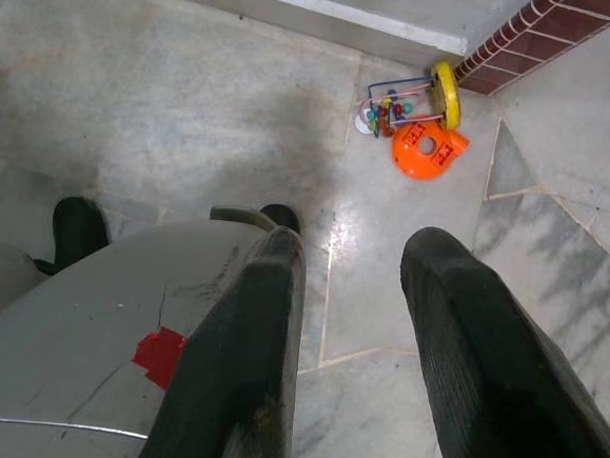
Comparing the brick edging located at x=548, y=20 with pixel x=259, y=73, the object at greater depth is pixel x=259, y=73.
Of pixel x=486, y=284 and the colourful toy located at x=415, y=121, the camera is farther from the colourful toy located at x=415, y=121.
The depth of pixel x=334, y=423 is 0.656 meters.
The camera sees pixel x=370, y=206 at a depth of 0.618 meters.
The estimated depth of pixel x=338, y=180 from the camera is 0.616 meters.
